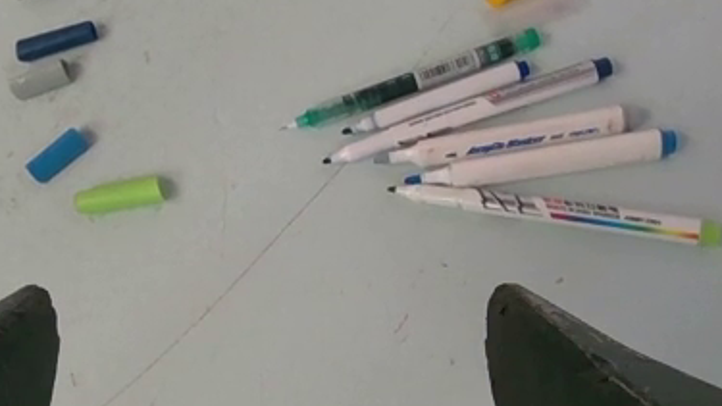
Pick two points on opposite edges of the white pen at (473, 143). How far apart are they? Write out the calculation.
True size ≈ 10.2 cm
Endpoints: (385, 159), (626, 117)
Size in the image = √((626 − 385)² + (159 − 117)²) = 245 px
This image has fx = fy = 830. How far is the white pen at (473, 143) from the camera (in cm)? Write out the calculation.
Depth = focal length × true size ÷ size in the image = 830 × 10.2 ÷ 245 = 34.6 cm
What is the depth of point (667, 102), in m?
0.356
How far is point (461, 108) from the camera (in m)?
0.366
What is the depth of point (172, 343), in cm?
36.2
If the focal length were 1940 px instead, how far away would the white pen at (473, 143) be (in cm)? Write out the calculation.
Depth = focal length × true size ÷ size in the image = 1940 × 10.2 ÷ 245 = 80.8 cm
